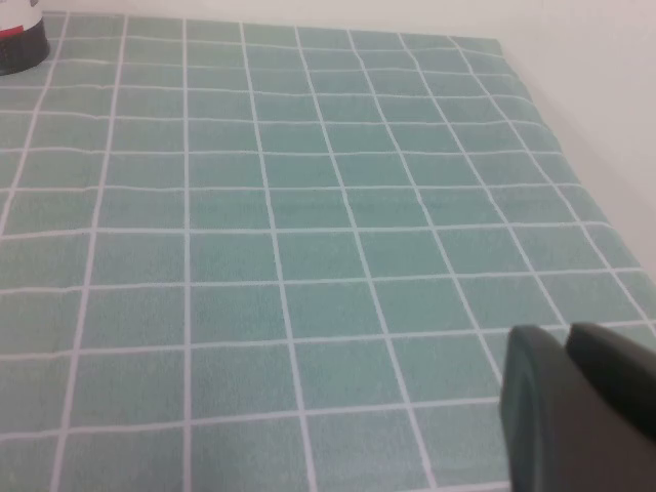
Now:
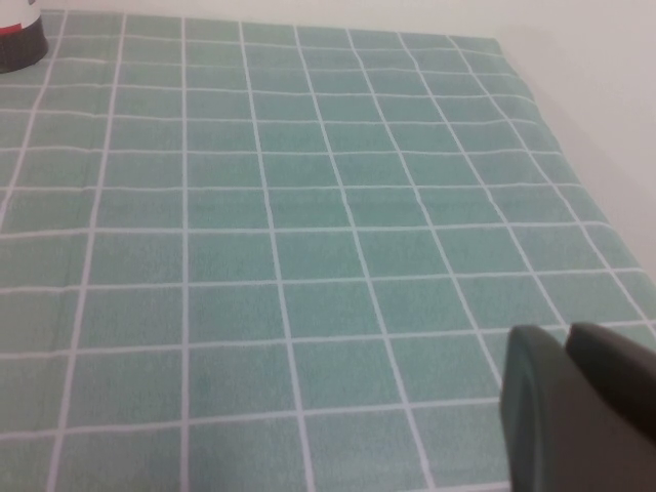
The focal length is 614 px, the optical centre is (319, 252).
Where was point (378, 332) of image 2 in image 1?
[380, 332]
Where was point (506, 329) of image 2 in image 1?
[507, 329]
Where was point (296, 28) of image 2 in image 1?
[297, 29]
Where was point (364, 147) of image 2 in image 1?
[365, 147]
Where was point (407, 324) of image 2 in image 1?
[408, 324]
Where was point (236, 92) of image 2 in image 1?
[237, 93]
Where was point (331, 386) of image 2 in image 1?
[333, 386]
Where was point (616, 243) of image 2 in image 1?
[617, 243]
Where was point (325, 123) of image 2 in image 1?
[326, 124]
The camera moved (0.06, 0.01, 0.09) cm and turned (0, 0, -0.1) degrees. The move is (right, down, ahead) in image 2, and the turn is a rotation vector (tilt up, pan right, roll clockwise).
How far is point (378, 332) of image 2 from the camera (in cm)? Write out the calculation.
In image 1: (380, 332)
Lens distortion: small
With the camera's turn undone = (380, 332) rotated by (0, 0, 0.1) degrees = (380, 332)
Shift in x = 380 - 378 = 2 px, too small to triangulate
Estimated depth ≈ 30.7 cm
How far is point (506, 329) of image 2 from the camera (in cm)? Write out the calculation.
In image 1: (507, 329)
Lens distortion: small
With the camera's turn undone = (507, 329) rotated by (0, 0, 0.1) degrees = (507, 329)
Shift in x = 507 - 506 = 1 px, too small to triangulate
Estimated depth ≈ 32.2 cm
